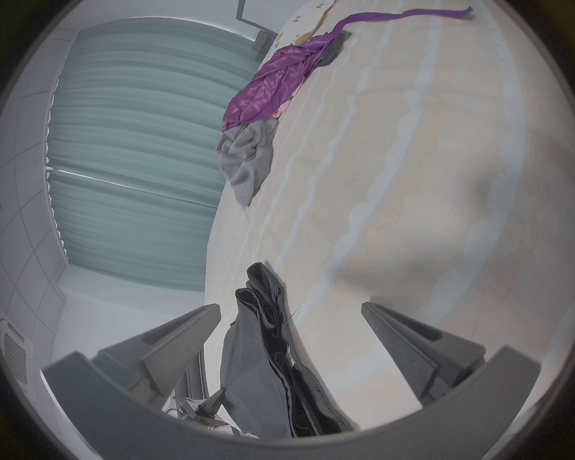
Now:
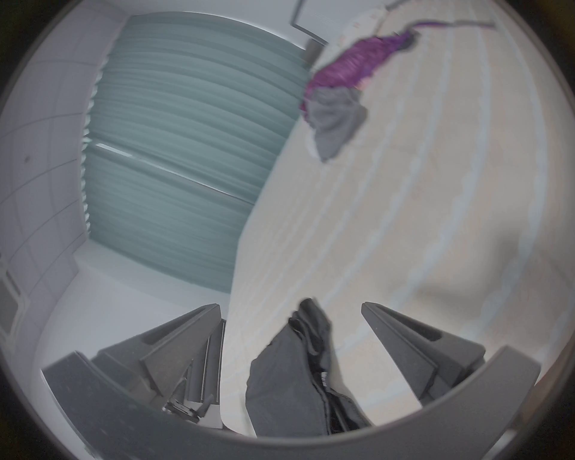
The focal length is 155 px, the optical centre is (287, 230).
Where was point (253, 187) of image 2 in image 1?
[213, 191]
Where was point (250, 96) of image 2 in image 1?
[199, 100]
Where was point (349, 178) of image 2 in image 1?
[251, 243]
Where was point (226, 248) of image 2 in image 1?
[199, 252]
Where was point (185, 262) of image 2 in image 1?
[162, 270]
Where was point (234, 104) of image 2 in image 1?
[183, 109]
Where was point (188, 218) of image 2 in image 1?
[157, 229]
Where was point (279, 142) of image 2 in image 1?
hidden
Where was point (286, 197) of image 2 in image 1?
[228, 224]
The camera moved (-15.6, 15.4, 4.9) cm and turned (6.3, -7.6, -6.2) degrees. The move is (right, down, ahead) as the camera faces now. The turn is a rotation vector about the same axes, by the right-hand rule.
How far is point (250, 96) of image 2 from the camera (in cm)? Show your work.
Match in image 1: (199, 100)
Lens distortion: too large to triangulate
Estimated depth ≈ 113.5 cm
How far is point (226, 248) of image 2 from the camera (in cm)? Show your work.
Match in image 1: (199, 252)
Lens distortion: too large to triangulate
Estimated depth ≈ 195.4 cm
